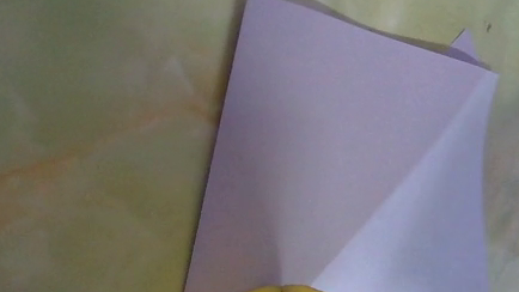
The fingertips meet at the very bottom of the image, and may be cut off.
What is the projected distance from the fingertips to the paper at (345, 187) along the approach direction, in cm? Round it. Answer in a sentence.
To be level with the paper at (345, 187), the gripper must still advance 1 cm.

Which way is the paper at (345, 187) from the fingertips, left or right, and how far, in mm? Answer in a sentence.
For the fingers to line up with the paper at (345, 187), the hand should shift 13 mm to the right.

